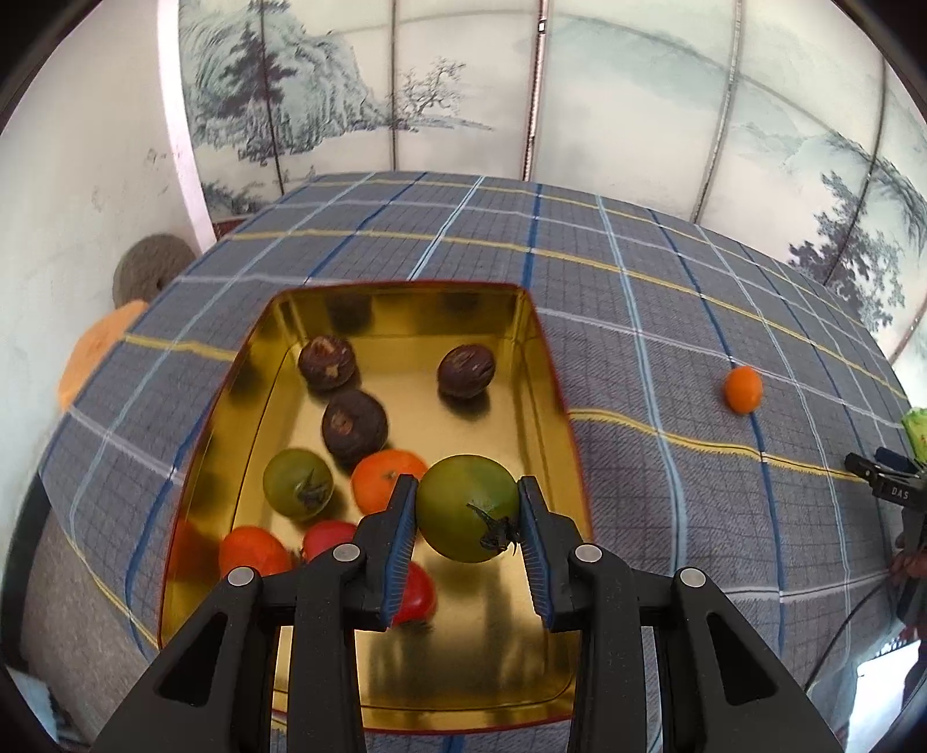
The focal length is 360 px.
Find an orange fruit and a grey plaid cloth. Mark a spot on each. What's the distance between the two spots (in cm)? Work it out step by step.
Orange fruit: at (375, 476), depth ~ 15.2 cm
Grey plaid cloth: at (648, 302), depth ~ 31.3 cm
Gap across the image ~ 25.6 cm
Depth gap = 31.3 - 15.2 = 16.1 cm
Total distance = sqrt(gap across the image**2 + depth gap**2) = sqrt(25.6**2 + 16.1**2) = 30.2 cm
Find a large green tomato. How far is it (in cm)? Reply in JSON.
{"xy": [468, 497], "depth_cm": 9.9}
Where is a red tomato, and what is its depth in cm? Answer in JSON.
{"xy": [326, 534], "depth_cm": 13.7}
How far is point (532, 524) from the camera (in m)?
0.088
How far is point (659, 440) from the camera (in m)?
0.206
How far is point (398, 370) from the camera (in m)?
0.235
